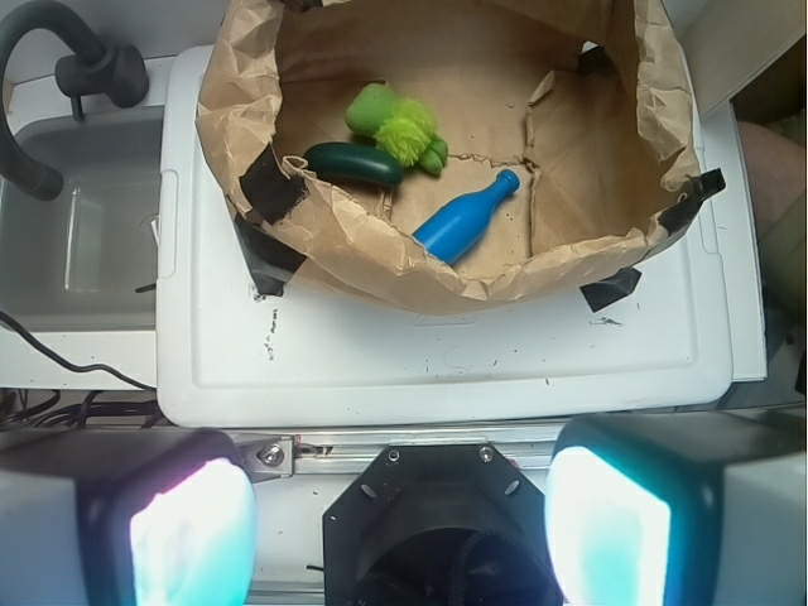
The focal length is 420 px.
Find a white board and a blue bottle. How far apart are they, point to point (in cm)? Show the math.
White board: pixel (441, 355), depth: about 28.4 cm
Blue bottle: pixel (462, 219), depth: about 27.1 cm
Difference across the image: about 9.1 cm
Depth difference = 28.4 - 27.1 = 1.3 cm
Straight-line distance = sqrt(difference across the image^2 + depth difference^2) = sqrt(9.1^2 + 1.3^2) = 9.2 cm
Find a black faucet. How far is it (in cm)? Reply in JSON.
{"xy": [76, 76], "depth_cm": 29.2}
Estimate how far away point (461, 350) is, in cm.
28.4
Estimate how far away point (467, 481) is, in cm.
25.8
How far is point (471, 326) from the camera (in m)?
0.286
